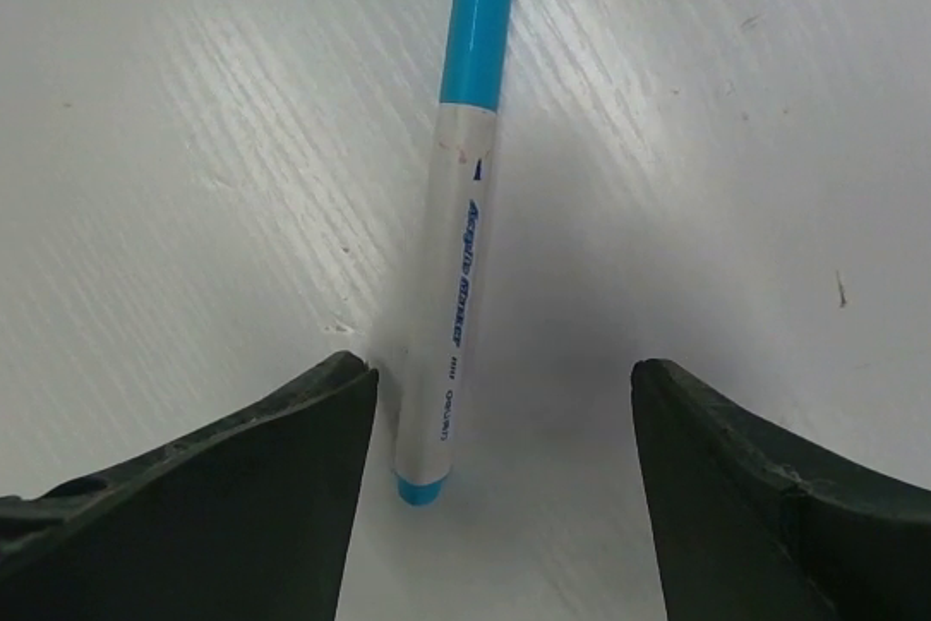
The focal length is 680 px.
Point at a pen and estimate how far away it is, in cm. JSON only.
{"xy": [450, 253], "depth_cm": 14.9}
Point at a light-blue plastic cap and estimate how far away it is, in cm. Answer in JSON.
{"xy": [475, 30], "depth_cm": 13.9}
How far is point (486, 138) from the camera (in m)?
0.146
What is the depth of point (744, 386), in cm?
16.0
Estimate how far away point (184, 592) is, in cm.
6.7
